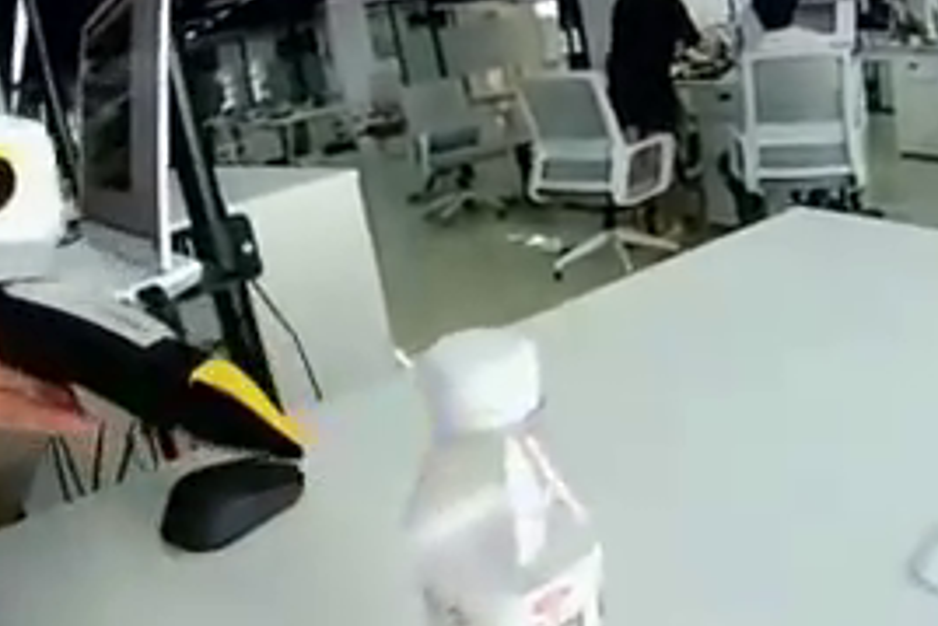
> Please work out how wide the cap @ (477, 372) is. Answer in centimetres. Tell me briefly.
Approximately 3.2 cm.
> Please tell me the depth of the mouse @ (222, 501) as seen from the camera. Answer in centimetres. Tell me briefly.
Approximately 45.0 cm.
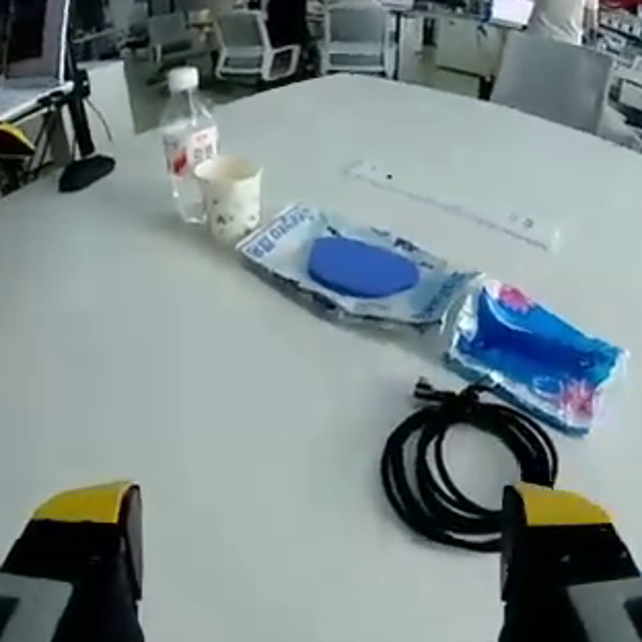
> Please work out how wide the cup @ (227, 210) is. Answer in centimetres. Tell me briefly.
Approximately 5.8 cm.
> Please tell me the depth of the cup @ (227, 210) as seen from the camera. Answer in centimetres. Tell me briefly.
Approximately 41.2 cm.
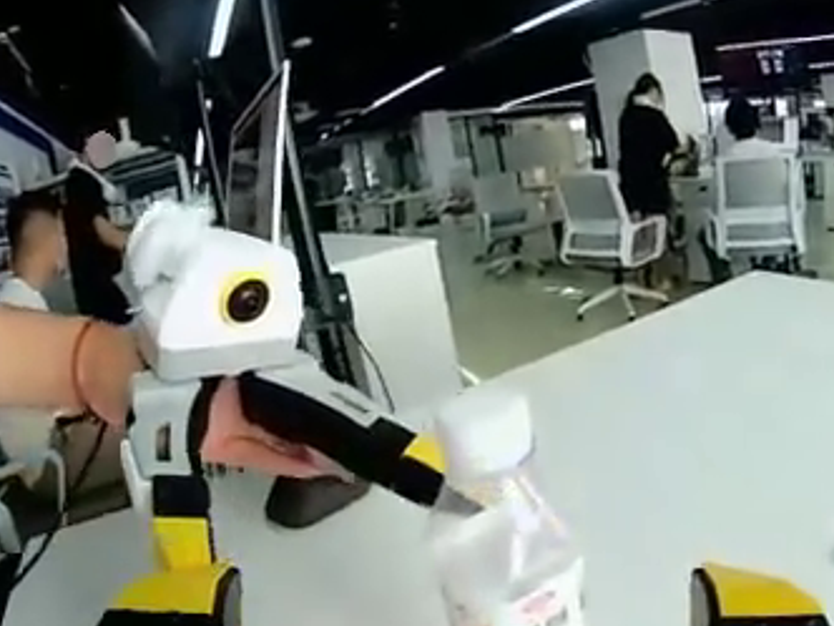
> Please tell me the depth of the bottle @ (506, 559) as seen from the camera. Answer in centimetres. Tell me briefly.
Approximately 16.8 cm.
